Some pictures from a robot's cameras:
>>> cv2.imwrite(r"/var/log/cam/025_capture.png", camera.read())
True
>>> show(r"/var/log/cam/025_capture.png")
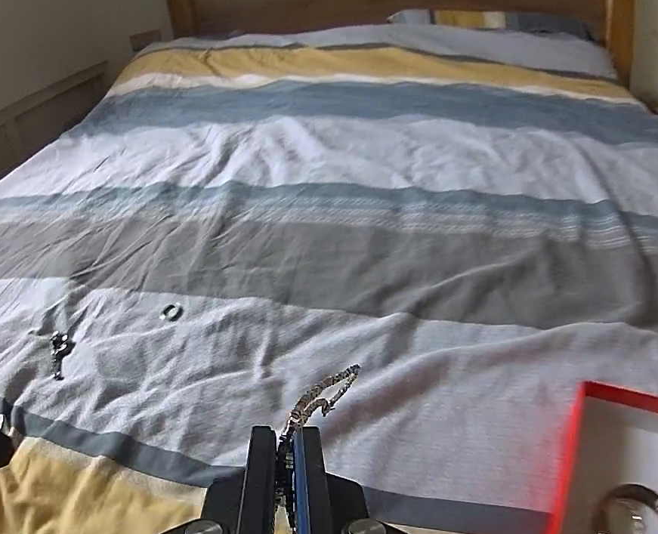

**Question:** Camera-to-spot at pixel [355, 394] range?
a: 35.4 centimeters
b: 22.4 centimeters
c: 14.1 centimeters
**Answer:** a

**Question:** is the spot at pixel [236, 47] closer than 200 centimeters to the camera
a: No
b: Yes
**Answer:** b

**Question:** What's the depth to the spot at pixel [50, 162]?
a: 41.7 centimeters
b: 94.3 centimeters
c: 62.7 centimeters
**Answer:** b

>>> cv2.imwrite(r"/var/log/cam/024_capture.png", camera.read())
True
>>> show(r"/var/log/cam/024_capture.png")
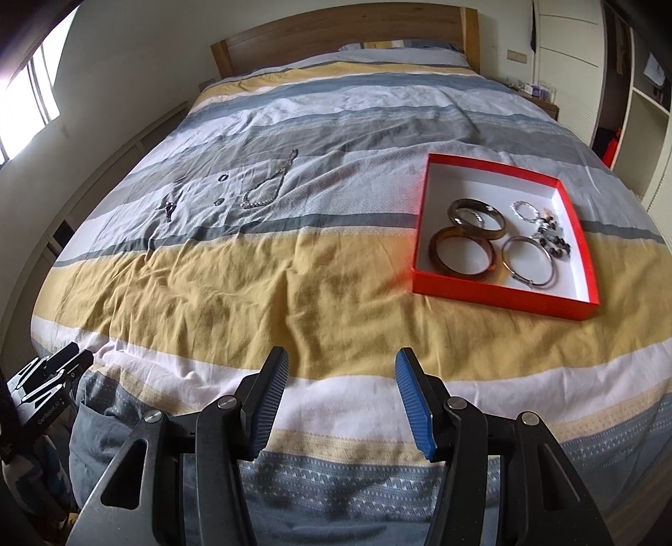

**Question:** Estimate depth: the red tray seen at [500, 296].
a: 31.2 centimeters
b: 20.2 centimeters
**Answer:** b

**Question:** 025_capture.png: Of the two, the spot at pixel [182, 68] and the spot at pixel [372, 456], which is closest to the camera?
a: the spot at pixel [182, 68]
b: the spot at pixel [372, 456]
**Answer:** b

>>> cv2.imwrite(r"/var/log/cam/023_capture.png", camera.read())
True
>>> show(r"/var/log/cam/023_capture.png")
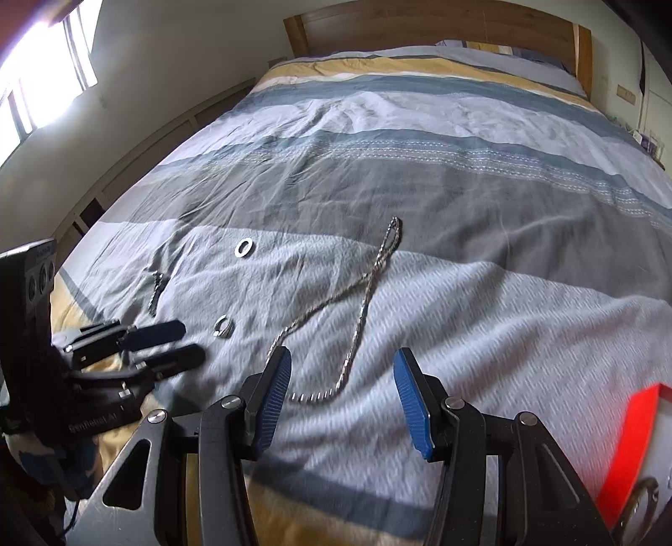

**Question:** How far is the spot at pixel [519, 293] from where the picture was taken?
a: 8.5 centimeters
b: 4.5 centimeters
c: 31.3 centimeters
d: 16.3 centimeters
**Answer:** d

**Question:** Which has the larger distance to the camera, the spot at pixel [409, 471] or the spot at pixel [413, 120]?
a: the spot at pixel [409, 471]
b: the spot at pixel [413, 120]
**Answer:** b

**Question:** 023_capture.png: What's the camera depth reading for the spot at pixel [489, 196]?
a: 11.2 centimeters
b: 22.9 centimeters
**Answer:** b

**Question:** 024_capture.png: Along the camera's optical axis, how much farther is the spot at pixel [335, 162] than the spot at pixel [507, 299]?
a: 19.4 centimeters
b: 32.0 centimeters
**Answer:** a

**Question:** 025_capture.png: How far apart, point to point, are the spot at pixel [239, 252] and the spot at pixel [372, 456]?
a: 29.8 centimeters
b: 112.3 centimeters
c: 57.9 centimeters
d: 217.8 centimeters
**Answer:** a

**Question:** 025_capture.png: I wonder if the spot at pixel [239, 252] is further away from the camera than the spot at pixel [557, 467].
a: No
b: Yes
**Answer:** b

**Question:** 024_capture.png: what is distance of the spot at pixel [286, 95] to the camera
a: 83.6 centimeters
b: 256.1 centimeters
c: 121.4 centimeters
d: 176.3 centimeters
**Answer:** a

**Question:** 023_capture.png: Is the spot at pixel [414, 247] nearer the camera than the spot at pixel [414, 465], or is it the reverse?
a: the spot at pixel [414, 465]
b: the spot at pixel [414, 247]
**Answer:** a

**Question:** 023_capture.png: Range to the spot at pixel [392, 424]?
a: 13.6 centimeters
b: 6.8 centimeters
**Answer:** a

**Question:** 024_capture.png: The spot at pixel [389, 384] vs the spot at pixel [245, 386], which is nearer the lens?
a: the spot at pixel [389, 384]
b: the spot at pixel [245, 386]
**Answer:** b

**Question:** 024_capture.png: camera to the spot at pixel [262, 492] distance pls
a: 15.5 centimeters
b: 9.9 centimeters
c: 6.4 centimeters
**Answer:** a

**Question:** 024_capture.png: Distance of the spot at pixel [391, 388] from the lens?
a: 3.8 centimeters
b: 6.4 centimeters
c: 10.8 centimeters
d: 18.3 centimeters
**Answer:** d

